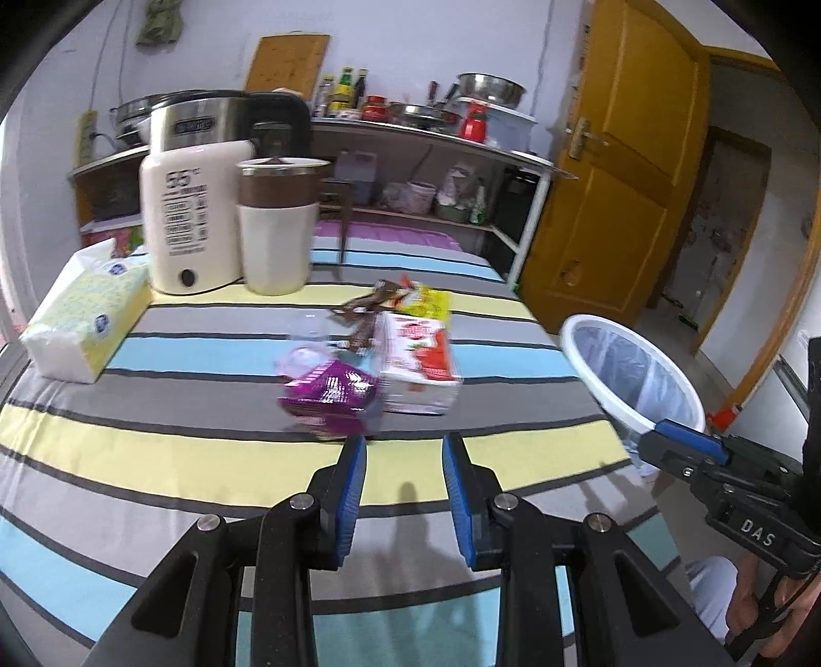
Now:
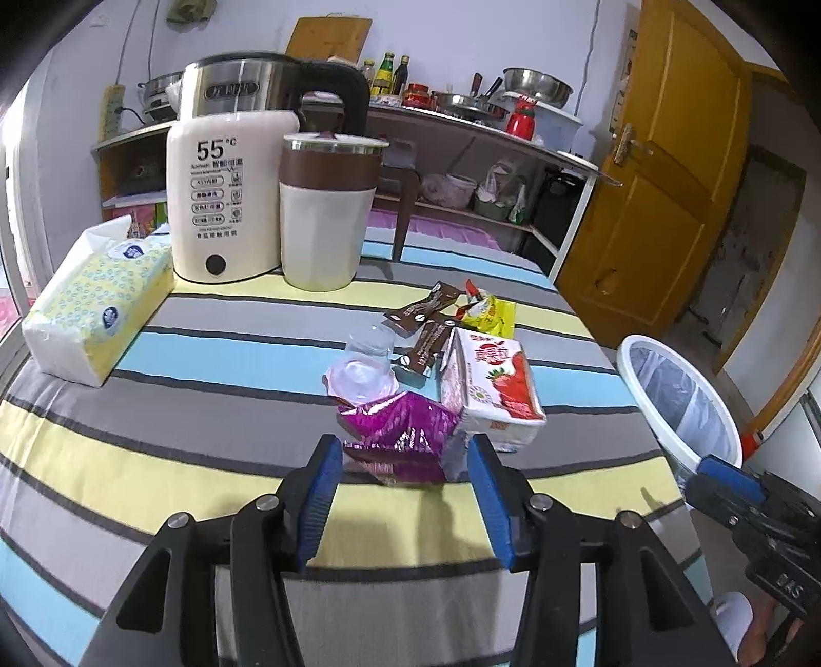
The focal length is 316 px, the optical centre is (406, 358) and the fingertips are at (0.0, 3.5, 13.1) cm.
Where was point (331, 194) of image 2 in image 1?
[280, 211]
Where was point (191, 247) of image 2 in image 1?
[166, 264]
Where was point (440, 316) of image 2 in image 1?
[378, 308]
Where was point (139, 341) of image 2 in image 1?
[125, 345]
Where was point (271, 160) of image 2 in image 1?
[230, 185]
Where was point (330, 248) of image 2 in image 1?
[282, 257]
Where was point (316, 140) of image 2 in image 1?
[265, 166]
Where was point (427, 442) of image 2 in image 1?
[346, 396]
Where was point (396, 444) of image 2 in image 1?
[320, 398]
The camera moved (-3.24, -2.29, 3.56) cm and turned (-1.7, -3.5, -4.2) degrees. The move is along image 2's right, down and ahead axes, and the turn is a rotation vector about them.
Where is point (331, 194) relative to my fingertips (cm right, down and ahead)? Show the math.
In image 1: (280, 211)
Lens distortion: too large to triangulate
Depth ≈ 21.3 cm
Right of the camera ≈ -5.7 cm
Down from the camera ≈ -12.5 cm
Offset = (right, down, depth) - fingertips = (-5.7, -12.5, 21.3) - (0.0, 3.5, 13.1) = (-5.7, -16.0, 8.2) cm
Would the fingertips close on that exact spot? no
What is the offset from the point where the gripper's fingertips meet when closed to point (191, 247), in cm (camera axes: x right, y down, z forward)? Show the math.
In image 1: (166, 264)
Lens distortion: too large to triangulate
Depth ≈ 22.8 cm
Right of the camera ≈ -19.9 cm
Down from the camera ≈ -10.3 cm
Offset = (right, down, depth) - fingertips = (-19.9, -10.3, 22.8) - (0.0, 3.5, 13.1) = (-19.9, -13.8, 9.7) cm
Would the fingertips close on that exact spot? no
